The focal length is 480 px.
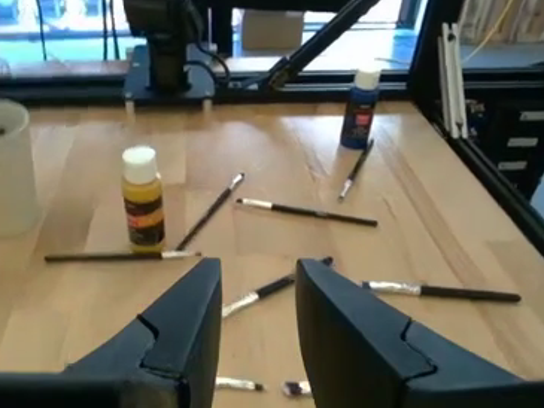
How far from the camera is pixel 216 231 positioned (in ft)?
1.538

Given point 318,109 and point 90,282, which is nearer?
point 90,282

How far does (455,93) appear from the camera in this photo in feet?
2.143

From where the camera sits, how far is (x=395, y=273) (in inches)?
17.52

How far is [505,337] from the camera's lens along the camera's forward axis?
401mm

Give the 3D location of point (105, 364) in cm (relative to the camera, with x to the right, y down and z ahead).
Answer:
(-2.1, 2.0, 5.9)

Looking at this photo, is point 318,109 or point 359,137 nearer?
point 359,137

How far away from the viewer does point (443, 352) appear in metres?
0.068

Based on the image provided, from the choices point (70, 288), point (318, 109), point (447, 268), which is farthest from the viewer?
point (318, 109)

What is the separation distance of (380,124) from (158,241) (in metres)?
0.372

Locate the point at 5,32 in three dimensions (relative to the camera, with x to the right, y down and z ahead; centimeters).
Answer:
(-177.8, -115.1, 299.0)

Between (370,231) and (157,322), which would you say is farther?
(370,231)

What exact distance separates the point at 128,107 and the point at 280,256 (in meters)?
0.334

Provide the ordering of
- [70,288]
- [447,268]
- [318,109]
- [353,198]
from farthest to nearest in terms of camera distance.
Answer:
1. [318,109]
2. [353,198]
3. [447,268]
4. [70,288]

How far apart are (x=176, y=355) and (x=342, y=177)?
508 mm

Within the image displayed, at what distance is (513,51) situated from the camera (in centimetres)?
330.1

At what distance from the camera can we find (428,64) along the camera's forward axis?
692 millimetres

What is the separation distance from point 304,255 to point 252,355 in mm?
120

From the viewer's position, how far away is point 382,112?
0.700 meters

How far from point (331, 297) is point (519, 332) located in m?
0.377

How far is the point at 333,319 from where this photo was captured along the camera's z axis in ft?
0.269

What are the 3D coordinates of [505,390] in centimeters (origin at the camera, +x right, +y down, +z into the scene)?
(2.0, 1.6, 4.4)

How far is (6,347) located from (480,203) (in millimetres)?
477
